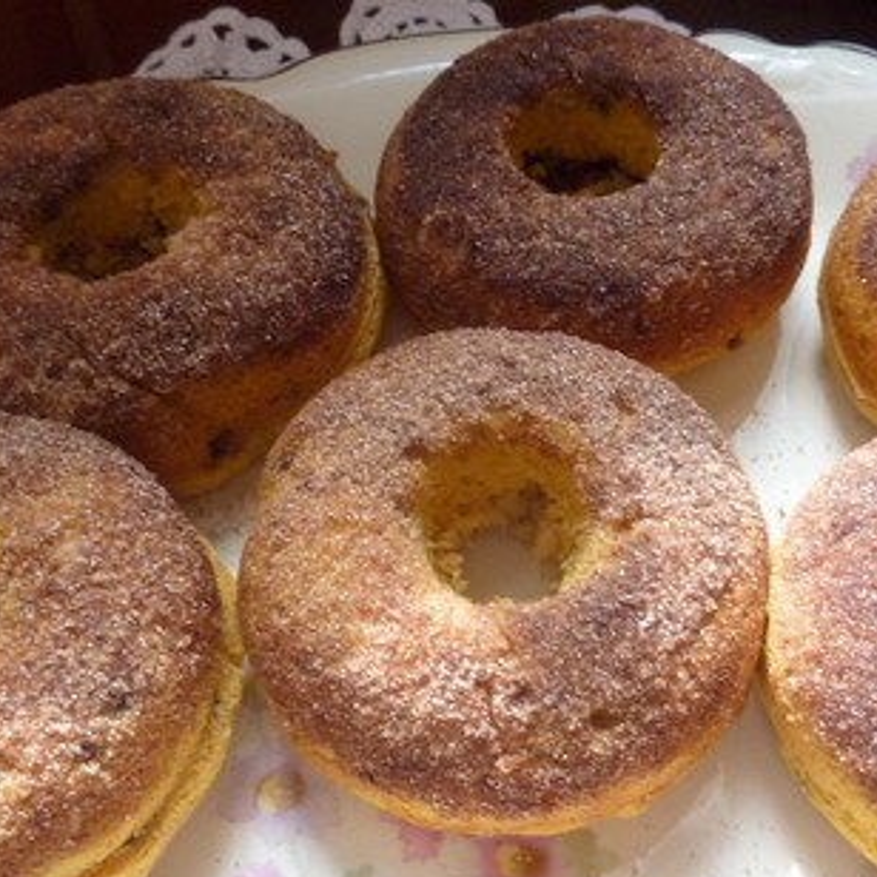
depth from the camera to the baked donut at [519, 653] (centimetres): 35.2
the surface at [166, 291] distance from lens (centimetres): 38.9
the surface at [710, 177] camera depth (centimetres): 40.6
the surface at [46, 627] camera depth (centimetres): 35.4
